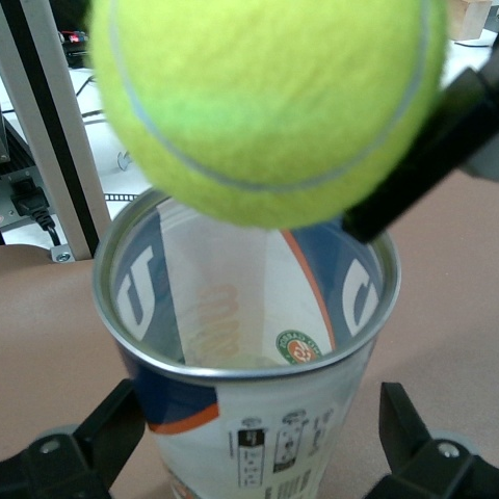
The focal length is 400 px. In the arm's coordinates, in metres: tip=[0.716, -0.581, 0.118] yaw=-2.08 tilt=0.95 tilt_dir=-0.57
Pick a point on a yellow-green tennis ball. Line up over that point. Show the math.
Yellow-green tennis ball: pixel (265, 111)
Spot straight below the gripper: (262, 406)
Gap right in the image ≈ -0.002 m
Gap up in the image ≈ -0.008 m (measured in the arm's xy plane; from this camera angle, the point appears above the landing spot)
Image right, in the arm's axes = (cos(yaw), sin(yaw)) = (cos(-2.08), sin(-2.08)) = (-0.487, -0.873)
Image up, in the arm's axes = (-sin(yaw), cos(yaw)) = (0.873, -0.487)
Move = gap right × image right + gap up × image up = -0.002 × (-0.487, -0.873) + (-0.008) × (0.873, -0.487) = (-0.006, 0.006) m
Goal = tip + move = (0.716, -0.581) + (-0.006, 0.006) = (0.710, -0.575) m
Distance to move = √((-0.006)² + 0.006²) = 0.008 m
Lined up to begin with (within 0.02 m)? 0.008 < 0.02, so yes
